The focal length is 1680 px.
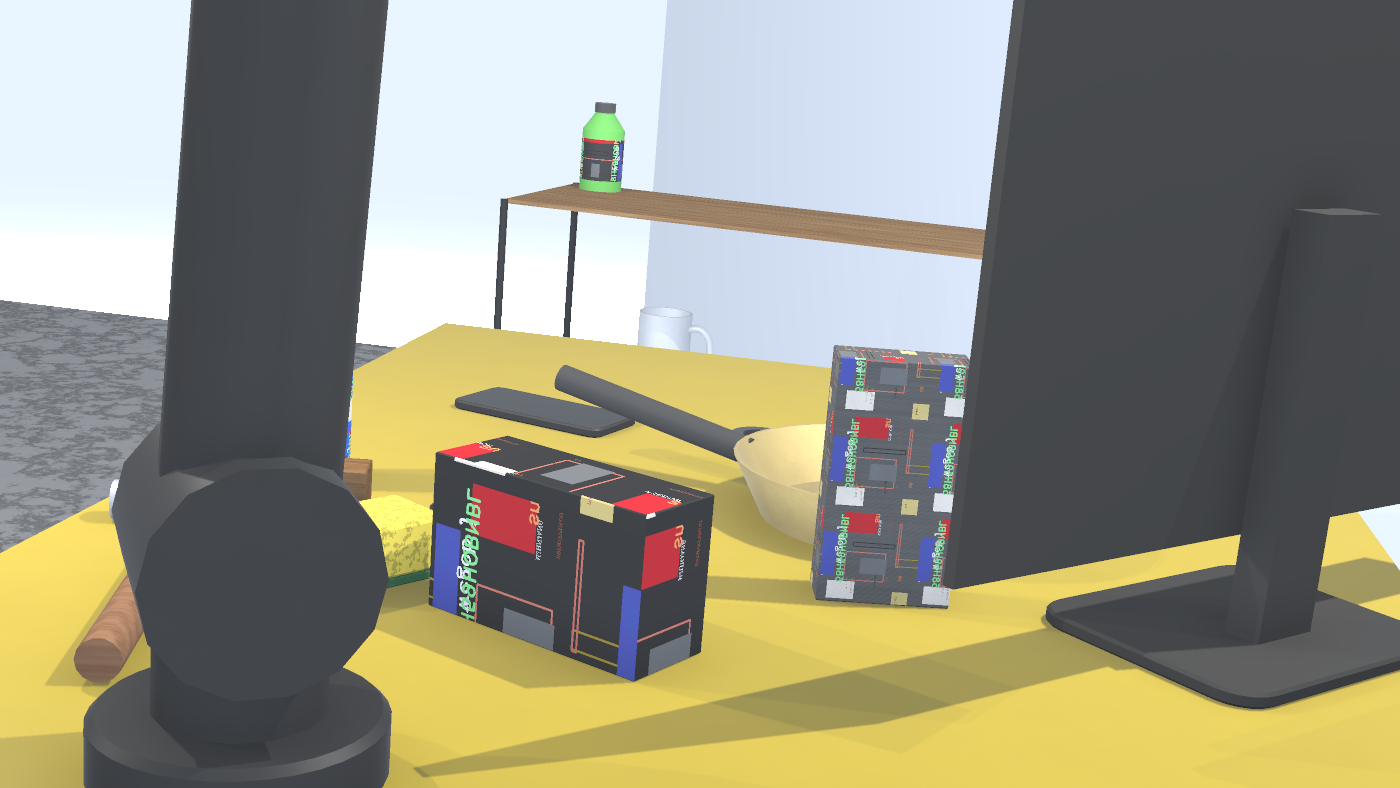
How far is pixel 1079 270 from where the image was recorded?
91.2cm

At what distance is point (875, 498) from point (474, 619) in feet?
0.876

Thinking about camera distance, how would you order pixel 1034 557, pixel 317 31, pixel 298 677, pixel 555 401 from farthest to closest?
pixel 555 401 > pixel 1034 557 > pixel 298 677 > pixel 317 31

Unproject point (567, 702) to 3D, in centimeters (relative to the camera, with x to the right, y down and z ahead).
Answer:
(-7.1, 16.6, 90.6)

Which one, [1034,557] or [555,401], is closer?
[1034,557]

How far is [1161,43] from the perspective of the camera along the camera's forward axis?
909 mm

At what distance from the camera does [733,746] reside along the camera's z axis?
2.850ft

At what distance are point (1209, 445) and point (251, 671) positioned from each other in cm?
58.8

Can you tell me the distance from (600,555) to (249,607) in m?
0.263

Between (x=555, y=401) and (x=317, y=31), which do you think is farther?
(x=555, y=401)

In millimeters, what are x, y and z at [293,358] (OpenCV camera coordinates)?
(-173, -15, 716)

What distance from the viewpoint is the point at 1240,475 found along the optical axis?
1045 mm

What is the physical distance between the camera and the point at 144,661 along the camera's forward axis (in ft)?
2.994

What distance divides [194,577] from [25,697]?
0.216m

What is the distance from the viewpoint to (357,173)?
719mm

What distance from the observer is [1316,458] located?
1043mm

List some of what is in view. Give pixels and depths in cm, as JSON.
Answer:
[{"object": "phone", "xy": [544, 412], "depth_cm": 149.0}]

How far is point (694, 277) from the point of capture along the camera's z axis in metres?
6.059
